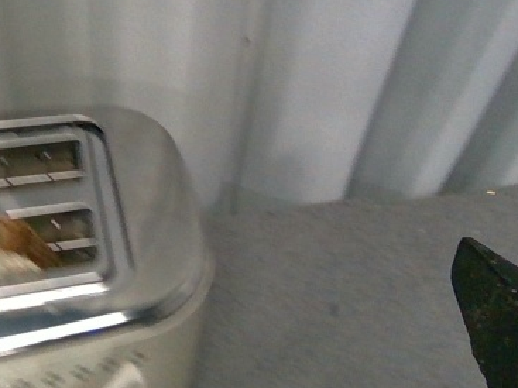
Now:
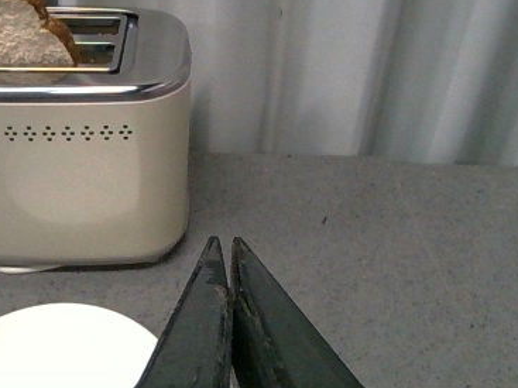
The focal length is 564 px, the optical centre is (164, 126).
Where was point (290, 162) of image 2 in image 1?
[272, 224]
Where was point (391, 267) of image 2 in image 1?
[422, 367]
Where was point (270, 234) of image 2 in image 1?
[279, 345]
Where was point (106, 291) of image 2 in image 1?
out of view
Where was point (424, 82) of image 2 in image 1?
[412, 113]
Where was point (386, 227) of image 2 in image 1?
[400, 307]
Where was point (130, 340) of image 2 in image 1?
out of view
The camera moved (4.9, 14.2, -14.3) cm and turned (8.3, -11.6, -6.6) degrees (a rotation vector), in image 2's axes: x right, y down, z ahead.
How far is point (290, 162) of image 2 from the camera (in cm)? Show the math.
Match in image 1: (272, 224)
Lens distortion: small
Corrected for the turn = (272, 224) rotated by (-8.3, 11.6, 6.6) degrees = (385, 340)
Disparity in y = 340 − 162 = 178 px
Pixels from centre = 340 − 126 = 214 px
Depth = (focal length × move down − pixels from centre × move ahead) ÷ disparity = (564 × 14.2 − 214 × (-14.3)) ÷ 178 = (8008.8 − (-3060.2)) ÷ 178 = 11069 ÷ 178 = 62.2 cm
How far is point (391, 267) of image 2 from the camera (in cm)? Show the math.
Match in image 1: (422, 367)
Lens distortion: small
Corrected for the turn = (422, 367) rotated by (-8.3, 11.6, 6.6) degrees = (565, 554)
Disparity in y = 554 − 267 = 287 px
Pixels from centre = 554 − 126 = 428 px
Depth = (focal length × move down − pixels from centre × move ahead) ÷ disparity = (564 × 14.2 − 428 × (-14.3)) ÷ 287 = (8008.8 − (-6120.4)) ÷ 287 = 14129.2 ÷ 287 = 49.2 cm
